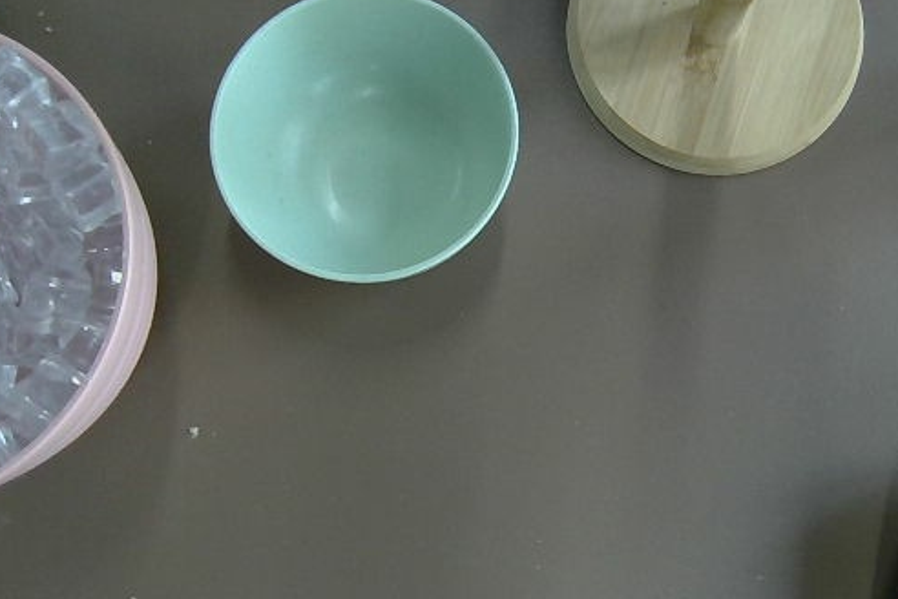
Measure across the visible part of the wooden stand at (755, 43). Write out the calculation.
Actual size ~ 14.8 cm
Edge pixels: (568, 43), (862, 43)
Size in the image = 862 - 568 = 294 px
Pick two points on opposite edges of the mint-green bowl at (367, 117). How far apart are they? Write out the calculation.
Actual size ~ 13.4 cm
Edge pixels: (210, 135), (517, 135)
Size in the image = 517 - 210 = 307 px
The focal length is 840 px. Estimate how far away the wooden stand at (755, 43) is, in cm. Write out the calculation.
Distance from the camera = focal length * actual size / size in the image = 840 * 14.8 / 294 = 42.3 cm
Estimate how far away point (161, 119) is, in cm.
42.8
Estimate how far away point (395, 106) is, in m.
0.411
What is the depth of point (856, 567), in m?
0.403
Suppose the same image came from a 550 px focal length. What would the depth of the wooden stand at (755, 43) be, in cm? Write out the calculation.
Distance from the camera = focal length * actual size / size in the image = 550 * 14.8 / 294 = 27.7 cm
